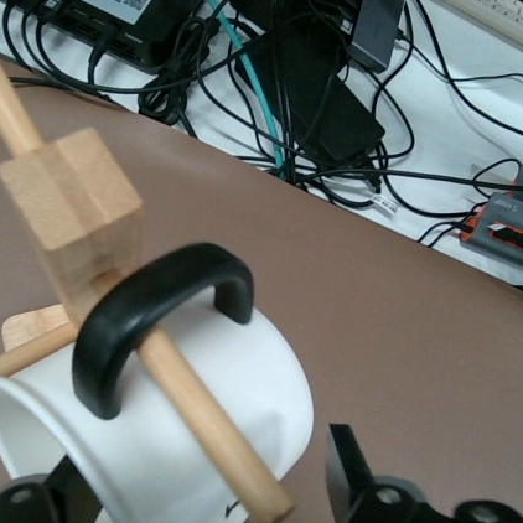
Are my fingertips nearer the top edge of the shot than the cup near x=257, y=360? no
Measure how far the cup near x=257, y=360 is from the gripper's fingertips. 3.7 cm
